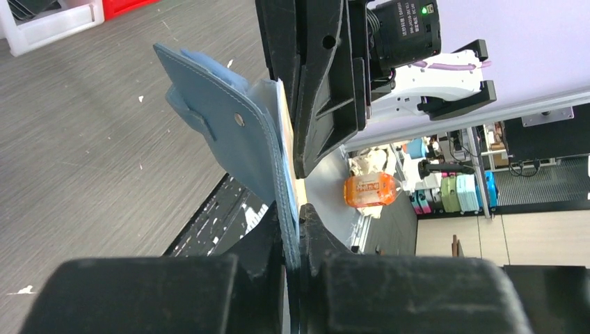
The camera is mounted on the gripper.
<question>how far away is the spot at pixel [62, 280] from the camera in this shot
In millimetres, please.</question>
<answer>Its depth is about 33mm.</answer>
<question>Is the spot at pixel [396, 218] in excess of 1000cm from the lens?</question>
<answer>No</answer>
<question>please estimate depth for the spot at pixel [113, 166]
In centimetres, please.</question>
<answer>Somewhere near 40.8cm.</answer>
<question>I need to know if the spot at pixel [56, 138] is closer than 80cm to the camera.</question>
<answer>Yes</answer>
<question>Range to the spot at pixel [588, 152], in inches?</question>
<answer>I'd estimate 33.2in.</answer>
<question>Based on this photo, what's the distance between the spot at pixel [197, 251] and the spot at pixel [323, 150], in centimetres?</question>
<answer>They're about 38.9cm apart.</answer>
